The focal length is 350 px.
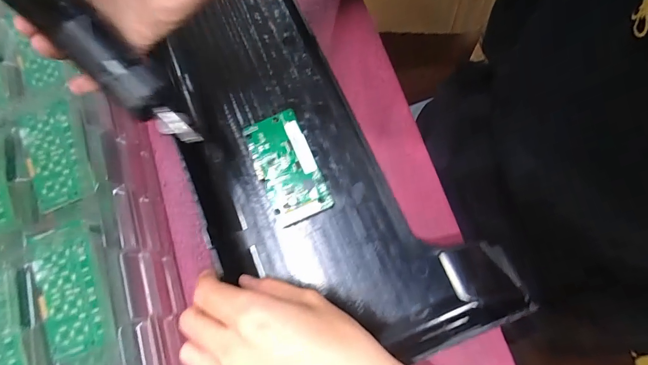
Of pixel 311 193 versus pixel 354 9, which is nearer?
pixel 311 193

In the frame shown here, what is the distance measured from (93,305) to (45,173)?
0.12 m

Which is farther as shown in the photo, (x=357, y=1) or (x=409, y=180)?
(x=357, y=1)

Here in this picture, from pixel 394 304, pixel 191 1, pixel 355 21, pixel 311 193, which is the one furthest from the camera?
pixel 355 21

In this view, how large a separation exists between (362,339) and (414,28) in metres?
0.53

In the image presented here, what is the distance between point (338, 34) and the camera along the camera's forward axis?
13.05 inches

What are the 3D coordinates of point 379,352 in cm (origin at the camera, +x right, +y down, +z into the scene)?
(3.1, 9.3, 19.1)

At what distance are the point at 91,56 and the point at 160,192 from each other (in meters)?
0.13

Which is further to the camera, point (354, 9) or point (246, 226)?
point (354, 9)

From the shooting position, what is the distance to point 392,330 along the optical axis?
0.25 metres

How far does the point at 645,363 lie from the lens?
0.818 feet

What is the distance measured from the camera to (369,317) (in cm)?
26.0

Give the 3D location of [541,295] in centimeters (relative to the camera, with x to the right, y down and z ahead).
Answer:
(23.4, 12.2, 37.7)

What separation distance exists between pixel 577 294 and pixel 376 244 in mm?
241

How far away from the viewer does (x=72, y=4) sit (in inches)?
8.58

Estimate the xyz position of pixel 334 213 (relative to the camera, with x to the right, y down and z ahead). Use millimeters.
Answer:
(8, 25, 284)

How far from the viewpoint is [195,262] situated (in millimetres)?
294

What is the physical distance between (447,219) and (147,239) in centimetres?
23.8

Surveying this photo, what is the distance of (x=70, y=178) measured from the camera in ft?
0.94

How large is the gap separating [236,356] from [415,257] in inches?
5.97

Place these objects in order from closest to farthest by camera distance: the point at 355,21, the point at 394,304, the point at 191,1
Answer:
the point at 191,1, the point at 394,304, the point at 355,21

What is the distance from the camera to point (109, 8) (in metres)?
0.23

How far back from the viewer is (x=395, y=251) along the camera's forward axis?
0.905 ft
